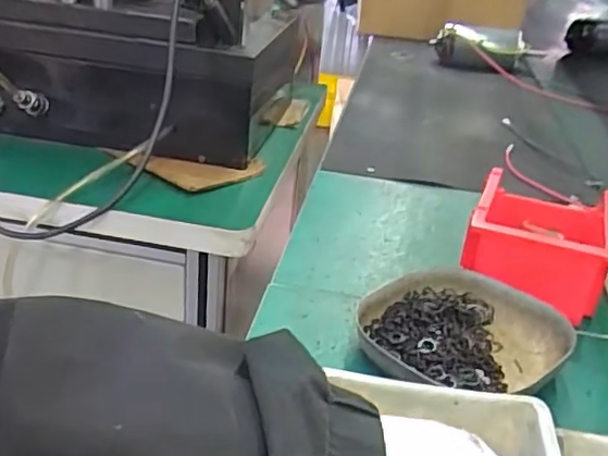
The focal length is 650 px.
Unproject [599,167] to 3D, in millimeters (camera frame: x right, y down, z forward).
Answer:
(391, -80, 862)

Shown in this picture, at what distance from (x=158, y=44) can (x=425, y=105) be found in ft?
1.664

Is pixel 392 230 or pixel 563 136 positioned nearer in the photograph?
pixel 392 230

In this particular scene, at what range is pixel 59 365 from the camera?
277 mm

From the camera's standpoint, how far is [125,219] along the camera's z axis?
2.043ft

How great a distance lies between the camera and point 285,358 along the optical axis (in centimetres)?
27.6

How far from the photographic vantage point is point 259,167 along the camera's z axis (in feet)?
2.386

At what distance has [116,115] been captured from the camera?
72.8 cm

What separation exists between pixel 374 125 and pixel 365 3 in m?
0.621

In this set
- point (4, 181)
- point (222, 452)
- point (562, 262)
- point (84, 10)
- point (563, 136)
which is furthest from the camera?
point (563, 136)

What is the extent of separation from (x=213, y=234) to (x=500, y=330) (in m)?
0.271

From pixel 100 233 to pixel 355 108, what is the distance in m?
0.520

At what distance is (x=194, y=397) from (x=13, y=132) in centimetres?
61.3

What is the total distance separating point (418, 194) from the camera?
29.49 inches

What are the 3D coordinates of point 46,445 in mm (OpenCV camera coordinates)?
(-96, 81, 238)

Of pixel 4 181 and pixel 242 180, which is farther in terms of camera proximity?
pixel 242 180

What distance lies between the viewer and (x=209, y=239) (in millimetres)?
615

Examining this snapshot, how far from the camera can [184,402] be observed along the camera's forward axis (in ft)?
0.867

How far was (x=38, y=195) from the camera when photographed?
63.7 centimetres

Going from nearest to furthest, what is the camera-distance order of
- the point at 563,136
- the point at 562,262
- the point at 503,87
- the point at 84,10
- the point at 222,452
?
the point at 222,452, the point at 562,262, the point at 84,10, the point at 563,136, the point at 503,87

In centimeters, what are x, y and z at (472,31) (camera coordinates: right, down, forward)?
(31.4, -36.7, 121.8)

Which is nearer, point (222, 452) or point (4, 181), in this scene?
point (222, 452)

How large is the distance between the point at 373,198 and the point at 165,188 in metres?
0.229
